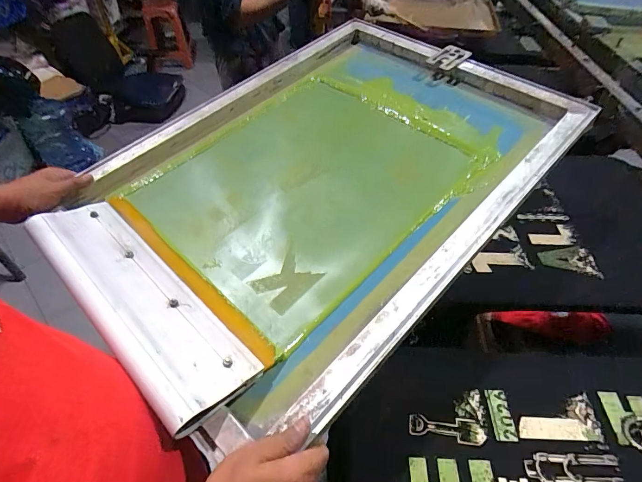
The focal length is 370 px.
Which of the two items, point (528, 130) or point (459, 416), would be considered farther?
point (528, 130)

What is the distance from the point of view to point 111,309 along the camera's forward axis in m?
0.39

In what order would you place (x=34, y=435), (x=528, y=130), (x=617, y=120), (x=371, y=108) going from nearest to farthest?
(x=34, y=435), (x=528, y=130), (x=371, y=108), (x=617, y=120)

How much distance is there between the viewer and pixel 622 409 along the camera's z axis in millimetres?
454

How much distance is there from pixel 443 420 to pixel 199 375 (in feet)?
0.98

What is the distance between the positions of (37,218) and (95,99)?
230.1 centimetres

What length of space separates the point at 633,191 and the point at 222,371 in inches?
33.79

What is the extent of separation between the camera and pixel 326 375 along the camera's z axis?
1.191 ft

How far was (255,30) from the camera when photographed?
1.35 metres

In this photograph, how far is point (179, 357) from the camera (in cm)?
36.4

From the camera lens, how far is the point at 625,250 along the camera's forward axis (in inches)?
27.63

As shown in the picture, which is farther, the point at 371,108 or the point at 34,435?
the point at 371,108

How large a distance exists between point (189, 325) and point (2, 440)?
19.0cm

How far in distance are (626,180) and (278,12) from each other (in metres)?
1.15

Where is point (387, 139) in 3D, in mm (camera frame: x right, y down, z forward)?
(116, -175, 642)

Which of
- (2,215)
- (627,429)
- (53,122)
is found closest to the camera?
(627,429)

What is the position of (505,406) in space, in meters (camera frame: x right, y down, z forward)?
(0.231, 0.208, 0.455)

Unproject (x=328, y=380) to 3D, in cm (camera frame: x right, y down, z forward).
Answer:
(0.7, 13.7, 36.1)

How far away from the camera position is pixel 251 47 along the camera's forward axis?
1.42m

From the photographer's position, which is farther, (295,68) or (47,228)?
(295,68)

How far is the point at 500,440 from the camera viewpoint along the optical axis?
1.421ft

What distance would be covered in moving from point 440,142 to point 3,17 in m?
2.67

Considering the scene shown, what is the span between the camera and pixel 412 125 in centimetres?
62.0
